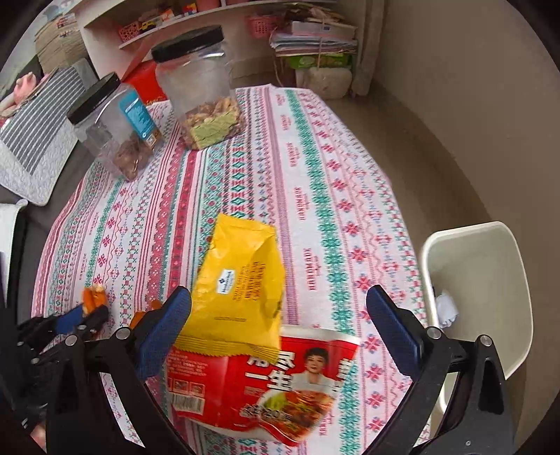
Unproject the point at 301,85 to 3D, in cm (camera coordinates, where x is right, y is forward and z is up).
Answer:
(8.4, 72.4, 57.1)

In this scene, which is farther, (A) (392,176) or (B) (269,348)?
(A) (392,176)

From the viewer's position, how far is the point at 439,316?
294mm

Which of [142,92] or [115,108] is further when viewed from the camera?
[142,92]

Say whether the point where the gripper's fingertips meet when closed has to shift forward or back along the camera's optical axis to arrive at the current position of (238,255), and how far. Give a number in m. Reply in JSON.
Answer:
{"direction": "forward", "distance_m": 0.057}

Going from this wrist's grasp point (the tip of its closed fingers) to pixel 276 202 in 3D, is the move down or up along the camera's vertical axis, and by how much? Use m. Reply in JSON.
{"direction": "up", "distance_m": 0.064}

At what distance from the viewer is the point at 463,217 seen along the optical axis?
0.487m

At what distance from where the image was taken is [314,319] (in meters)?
0.175

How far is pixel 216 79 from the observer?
0.684ft

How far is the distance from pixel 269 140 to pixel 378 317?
0.250 m

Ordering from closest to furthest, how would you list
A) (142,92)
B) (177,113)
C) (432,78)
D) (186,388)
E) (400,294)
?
(186,388)
(400,294)
(177,113)
(432,78)
(142,92)

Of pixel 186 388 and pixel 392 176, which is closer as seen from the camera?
pixel 186 388

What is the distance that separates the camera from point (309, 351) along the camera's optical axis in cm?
12.5

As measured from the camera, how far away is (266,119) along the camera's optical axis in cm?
30.1

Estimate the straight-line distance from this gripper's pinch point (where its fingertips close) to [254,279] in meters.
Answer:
0.042

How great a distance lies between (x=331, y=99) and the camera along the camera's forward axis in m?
0.756

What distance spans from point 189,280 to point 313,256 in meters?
0.125

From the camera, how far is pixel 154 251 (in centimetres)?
21.6

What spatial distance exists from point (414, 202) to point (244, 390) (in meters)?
0.604

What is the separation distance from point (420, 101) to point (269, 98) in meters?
0.596

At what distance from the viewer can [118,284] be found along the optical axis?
0.198m

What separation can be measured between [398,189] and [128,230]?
0.635 meters

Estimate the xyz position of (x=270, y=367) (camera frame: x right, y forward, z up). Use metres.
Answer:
(-0.007, 0.127, -0.096)

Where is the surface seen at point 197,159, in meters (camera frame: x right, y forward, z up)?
(-0.115, 0.274, 0.096)

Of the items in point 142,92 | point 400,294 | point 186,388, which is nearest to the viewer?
point 186,388

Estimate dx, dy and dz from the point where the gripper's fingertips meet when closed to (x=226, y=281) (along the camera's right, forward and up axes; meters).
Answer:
(-0.045, 0.040, -0.007)

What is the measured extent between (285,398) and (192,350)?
2.86 inches
